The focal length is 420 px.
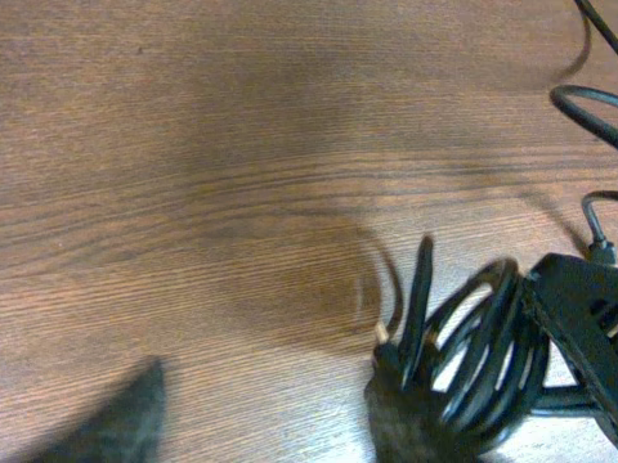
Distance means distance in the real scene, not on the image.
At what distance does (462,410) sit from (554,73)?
291 millimetres

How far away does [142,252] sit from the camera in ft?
0.70

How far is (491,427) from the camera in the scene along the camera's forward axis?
161 mm

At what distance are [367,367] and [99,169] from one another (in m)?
0.19

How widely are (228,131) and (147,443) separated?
18.9cm

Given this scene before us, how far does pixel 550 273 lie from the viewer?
0.477 feet

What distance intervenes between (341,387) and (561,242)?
0.682ft

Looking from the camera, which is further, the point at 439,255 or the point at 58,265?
the point at 439,255

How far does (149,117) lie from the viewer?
0.718 feet

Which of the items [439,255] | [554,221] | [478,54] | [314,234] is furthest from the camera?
[554,221]

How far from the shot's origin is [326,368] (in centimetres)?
25.4

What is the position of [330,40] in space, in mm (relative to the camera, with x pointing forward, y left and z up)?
(263, -13, 120)

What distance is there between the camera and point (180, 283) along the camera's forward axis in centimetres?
22.2

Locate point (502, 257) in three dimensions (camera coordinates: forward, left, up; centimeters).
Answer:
(31.0, -13.8, -1.9)

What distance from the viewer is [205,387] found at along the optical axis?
0.738ft

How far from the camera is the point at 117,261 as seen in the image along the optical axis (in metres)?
0.21

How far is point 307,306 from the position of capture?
25.0 cm

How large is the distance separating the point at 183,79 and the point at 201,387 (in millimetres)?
171

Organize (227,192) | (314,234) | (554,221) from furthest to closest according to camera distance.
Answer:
(554,221), (314,234), (227,192)

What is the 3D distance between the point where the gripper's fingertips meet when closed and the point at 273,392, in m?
0.16

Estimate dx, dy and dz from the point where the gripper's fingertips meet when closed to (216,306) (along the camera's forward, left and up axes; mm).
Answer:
(134, 43, -8)

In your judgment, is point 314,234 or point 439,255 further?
point 439,255

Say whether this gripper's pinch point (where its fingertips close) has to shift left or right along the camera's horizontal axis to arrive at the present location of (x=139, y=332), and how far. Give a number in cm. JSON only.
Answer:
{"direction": "left", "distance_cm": 8.0}

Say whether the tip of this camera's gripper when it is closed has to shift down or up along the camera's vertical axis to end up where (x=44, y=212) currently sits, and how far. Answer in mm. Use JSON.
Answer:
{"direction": "up", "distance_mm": 43}

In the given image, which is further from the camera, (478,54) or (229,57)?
(478,54)

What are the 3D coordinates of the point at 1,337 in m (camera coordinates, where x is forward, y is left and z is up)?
(0.188, 0.148, -0.051)

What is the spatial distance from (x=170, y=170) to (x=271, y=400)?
0.14m
